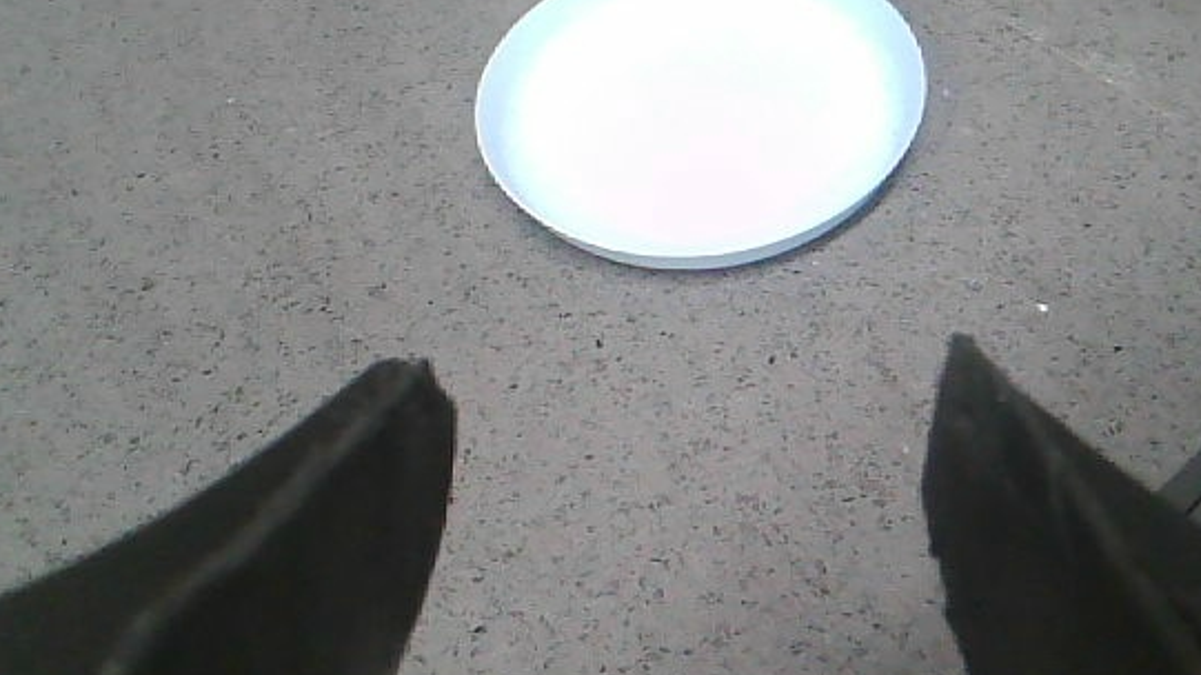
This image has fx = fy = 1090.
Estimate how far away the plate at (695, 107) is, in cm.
44.3
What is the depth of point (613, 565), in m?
0.33
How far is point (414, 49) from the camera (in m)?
0.51
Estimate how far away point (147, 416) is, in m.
0.39
